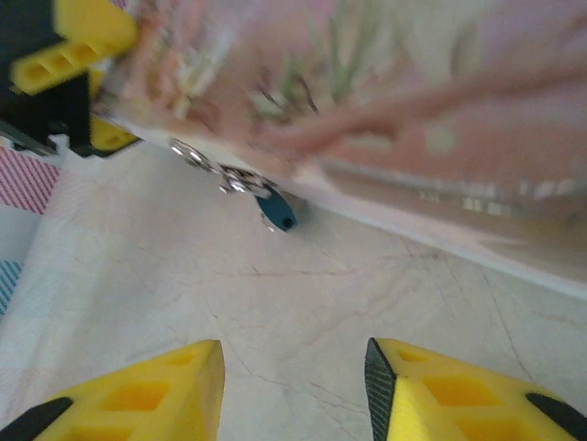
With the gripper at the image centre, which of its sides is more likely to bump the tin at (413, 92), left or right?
right
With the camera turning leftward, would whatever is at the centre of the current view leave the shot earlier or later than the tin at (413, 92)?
later
